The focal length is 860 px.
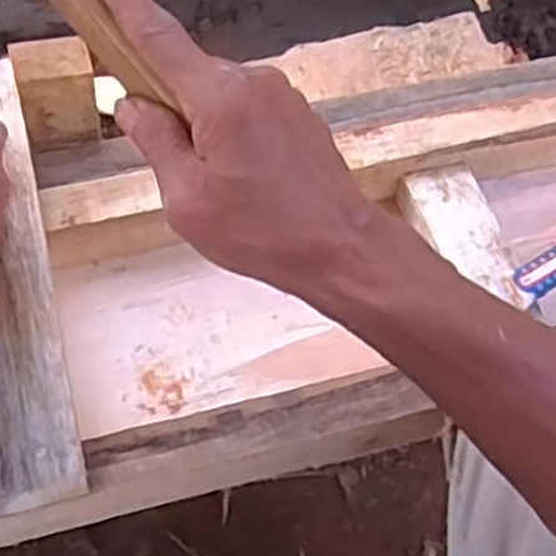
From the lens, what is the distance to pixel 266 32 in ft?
3.587

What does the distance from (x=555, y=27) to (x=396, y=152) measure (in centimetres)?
60.9

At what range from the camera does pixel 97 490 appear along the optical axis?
0.538 metres

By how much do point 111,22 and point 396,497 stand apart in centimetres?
64.4

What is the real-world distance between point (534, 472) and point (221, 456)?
0.250 metres

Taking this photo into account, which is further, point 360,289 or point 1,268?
point 1,268

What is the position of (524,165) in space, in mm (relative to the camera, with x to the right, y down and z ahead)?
(211, -98, 748)

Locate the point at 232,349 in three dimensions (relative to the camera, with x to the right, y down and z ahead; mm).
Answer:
(-34, 52, 649)

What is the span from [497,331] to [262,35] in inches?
32.94

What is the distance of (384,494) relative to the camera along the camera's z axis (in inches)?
34.54

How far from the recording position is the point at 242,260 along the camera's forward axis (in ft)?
1.129

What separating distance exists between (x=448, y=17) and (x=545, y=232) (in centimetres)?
47.1

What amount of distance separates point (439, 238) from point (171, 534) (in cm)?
38.5

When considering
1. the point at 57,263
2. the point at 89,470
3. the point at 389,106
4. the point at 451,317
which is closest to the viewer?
the point at 451,317

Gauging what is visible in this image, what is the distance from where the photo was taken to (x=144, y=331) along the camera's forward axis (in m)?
0.647

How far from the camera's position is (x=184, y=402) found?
0.626 m

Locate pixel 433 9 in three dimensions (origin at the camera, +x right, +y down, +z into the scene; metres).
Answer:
(0.202, -0.349, 1.097)

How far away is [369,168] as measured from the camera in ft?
2.198

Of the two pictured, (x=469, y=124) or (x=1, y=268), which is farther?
(x=469, y=124)

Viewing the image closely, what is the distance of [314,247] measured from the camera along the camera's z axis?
33.5cm

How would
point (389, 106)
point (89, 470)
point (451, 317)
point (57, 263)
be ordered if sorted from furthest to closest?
point (389, 106) > point (57, 263) > point (89, 470) > point (451, 317)

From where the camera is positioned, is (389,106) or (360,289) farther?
(389,106)

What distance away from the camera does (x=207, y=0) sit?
105.0cm
